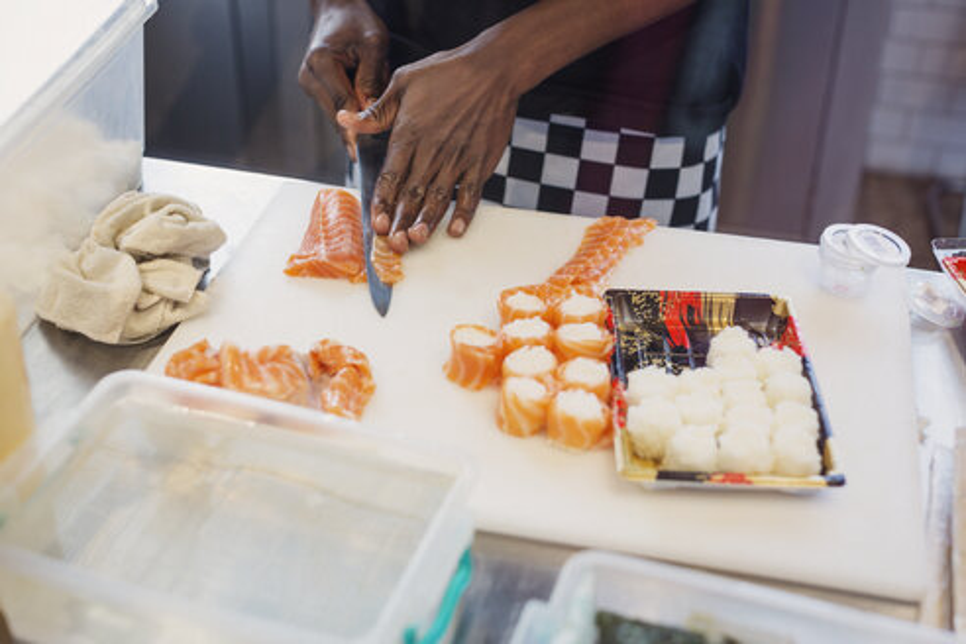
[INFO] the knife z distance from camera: 1.51 m
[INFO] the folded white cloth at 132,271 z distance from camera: 1.35 m
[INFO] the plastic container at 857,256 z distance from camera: 1.42 m
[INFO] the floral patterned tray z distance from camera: 1.38 m
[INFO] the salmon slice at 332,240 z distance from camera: 1.46 m
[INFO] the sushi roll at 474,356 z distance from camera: 1.33 m
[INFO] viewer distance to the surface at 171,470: 1.15 m
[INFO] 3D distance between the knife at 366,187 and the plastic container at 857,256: 0.45 m
